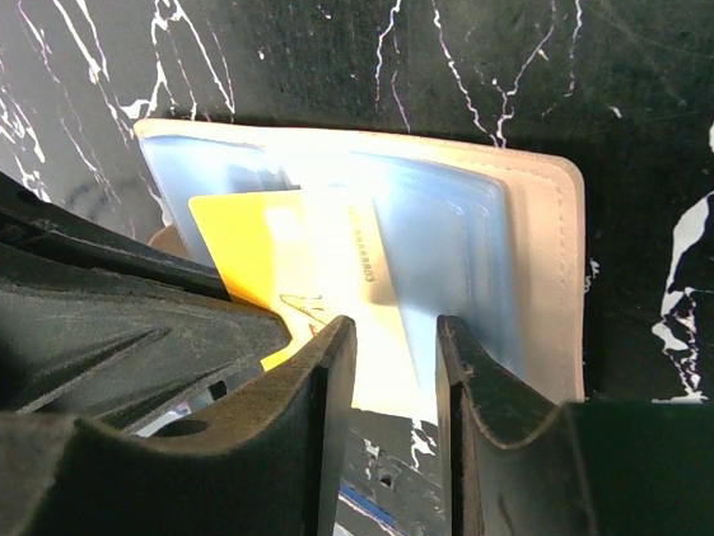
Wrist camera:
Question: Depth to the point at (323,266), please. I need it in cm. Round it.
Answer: 16 cm

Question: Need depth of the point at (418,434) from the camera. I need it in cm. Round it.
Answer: 21 cm

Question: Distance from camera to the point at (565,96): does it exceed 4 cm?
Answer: yes

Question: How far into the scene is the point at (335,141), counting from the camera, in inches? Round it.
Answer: 6 in

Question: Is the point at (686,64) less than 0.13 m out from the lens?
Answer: yes

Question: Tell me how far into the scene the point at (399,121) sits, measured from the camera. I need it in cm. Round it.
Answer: 13 cm

